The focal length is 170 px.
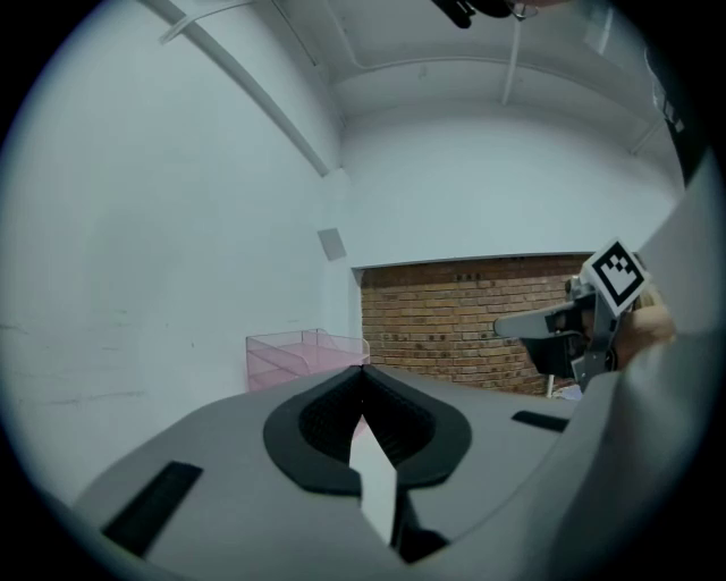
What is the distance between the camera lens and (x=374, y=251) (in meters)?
1.111

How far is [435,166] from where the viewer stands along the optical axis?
104.3 centimetres

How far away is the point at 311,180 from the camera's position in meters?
1.002

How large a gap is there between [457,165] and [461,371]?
1458 mm

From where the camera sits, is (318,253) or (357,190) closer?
(318,253)

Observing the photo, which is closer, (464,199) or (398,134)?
(464,199)

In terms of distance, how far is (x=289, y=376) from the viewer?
1.064 ft

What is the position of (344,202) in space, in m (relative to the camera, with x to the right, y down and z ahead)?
(-0.117, -0.595, 1.118)

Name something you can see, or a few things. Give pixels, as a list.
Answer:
- organizer [296, 352]

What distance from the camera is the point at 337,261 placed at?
3.764 feet

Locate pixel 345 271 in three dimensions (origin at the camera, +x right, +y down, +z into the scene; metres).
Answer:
(-0.104, -0.104, 1.119)

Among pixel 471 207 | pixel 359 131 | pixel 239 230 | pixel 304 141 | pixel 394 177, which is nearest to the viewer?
pixel 239 230

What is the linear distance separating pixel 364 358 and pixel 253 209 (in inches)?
27.95

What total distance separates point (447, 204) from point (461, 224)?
16.2cm

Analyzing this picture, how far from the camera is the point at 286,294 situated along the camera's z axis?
2.557ft

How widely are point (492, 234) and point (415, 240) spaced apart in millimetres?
499

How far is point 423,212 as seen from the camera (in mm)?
1038

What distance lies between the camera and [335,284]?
1127mm
